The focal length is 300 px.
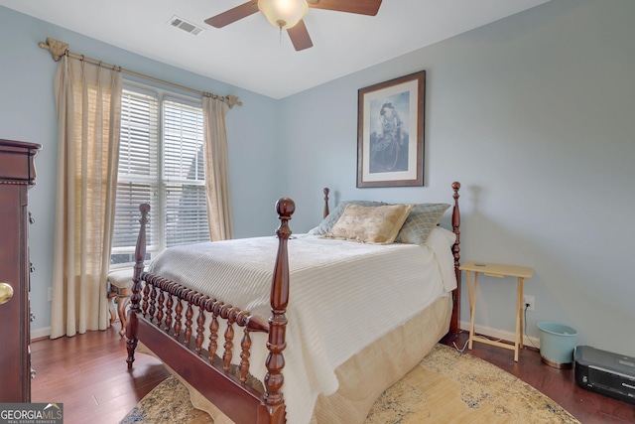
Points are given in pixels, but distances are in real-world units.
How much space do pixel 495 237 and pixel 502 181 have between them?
473 millimetres

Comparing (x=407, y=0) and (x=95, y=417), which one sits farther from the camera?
(x=407, y=0)

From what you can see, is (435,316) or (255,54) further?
(255,54)

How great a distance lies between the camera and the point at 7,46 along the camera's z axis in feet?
7.79

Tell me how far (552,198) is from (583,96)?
74 centimetres

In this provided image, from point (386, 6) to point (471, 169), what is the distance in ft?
4.91

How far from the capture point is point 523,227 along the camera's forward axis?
2408 millimetres

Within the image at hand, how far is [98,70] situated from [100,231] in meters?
1.46

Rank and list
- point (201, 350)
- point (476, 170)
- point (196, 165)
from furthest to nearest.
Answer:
point (196, 165)
point (476, 170)
point (201, 350)

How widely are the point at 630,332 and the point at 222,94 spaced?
14.2 ft

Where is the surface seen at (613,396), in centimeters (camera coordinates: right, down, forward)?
(169, 105, 173)

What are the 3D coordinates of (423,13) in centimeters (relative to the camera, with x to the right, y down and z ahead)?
(84, -158, 241)

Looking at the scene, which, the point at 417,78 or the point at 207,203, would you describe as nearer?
the point at 417,78

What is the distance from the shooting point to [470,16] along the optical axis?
2467 millimetres

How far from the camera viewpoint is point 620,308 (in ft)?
6.70

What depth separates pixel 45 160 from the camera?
253 centimetres

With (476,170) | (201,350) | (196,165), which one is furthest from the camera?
(196,165)

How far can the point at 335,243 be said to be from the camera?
2.38 m

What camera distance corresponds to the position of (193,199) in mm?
3537

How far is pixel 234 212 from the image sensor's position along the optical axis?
12.8 ft

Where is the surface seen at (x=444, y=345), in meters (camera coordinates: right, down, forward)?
(1.03, 1.07, 2.45)

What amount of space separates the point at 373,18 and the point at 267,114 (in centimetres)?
218

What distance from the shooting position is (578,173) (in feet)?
7.16
